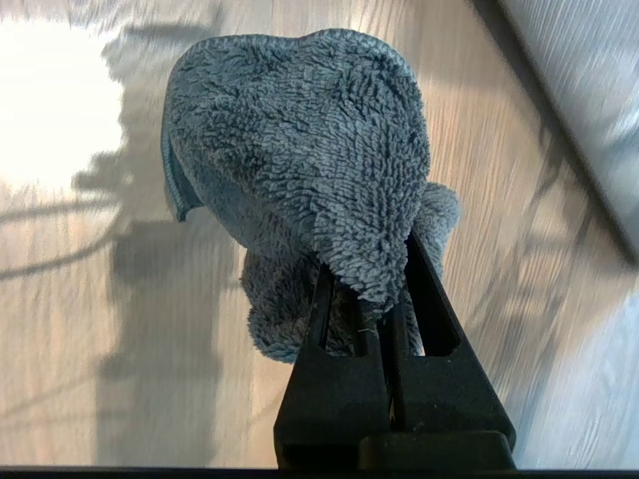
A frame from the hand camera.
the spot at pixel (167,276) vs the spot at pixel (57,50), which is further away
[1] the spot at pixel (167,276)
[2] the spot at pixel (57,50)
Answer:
[1] the spot at pixel (167,276)
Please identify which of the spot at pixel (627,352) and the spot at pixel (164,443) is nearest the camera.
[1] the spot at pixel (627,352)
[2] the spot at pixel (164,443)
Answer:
[2] the spot at pixel (164,443)
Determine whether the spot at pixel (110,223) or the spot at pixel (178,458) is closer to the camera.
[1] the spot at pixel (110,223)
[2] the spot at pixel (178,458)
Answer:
[1] the spot at pixel (110,223)
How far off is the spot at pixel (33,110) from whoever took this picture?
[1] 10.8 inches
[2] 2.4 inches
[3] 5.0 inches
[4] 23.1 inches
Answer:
[1] 10.8 inches
